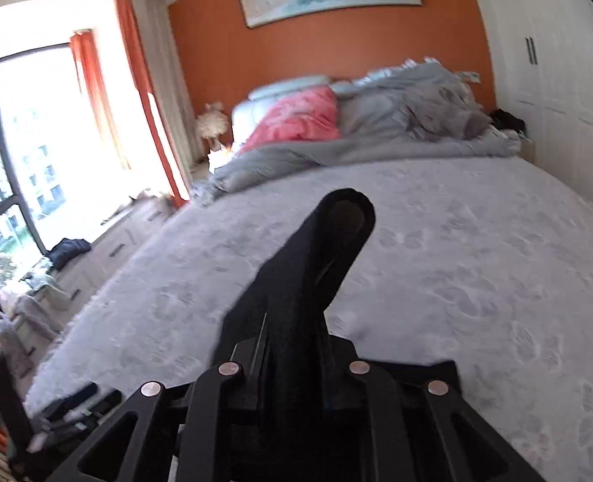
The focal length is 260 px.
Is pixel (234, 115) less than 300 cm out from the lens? Yes
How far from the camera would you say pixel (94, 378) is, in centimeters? The z-distance from the camera to pixel (94, 378) is 35.8 cm.
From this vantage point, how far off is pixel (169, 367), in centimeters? Pixel (169, 367) has a depth from the camera of 37.4 cm.
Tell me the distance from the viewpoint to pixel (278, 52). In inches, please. Measured from the camera, pixel (278, 52) is 67.7 in away.
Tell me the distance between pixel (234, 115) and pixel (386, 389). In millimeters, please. Going straight from pixel (234, 115) to pixel (386, 389) covers 2136 mm.
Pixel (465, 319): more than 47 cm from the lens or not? No
